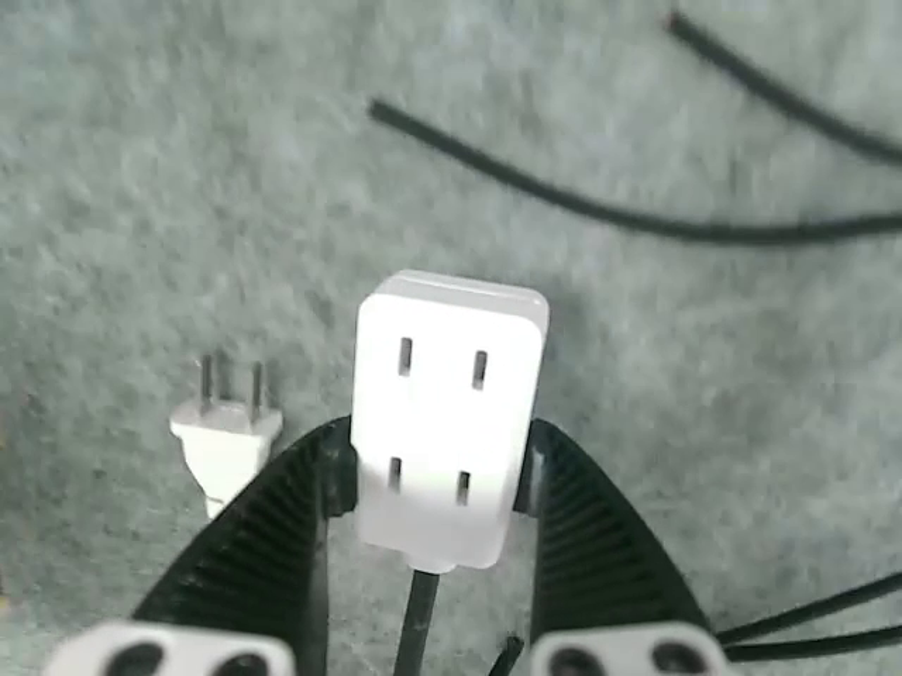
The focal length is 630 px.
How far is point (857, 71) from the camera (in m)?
0.115
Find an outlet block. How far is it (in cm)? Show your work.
Position in the image: (447, 351)
Edges: (352, 416), (529, 430)
Span in the image = sqrt((529 - 352)**2 + (430 - 416)**2) = 178 px
Actual span ~ 3.4 cm
Depth = focal length * actual span / span in the image = 630 * 3.4 / 178 = 12.0 cm
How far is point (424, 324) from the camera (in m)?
0.113
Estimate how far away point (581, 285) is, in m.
0.138
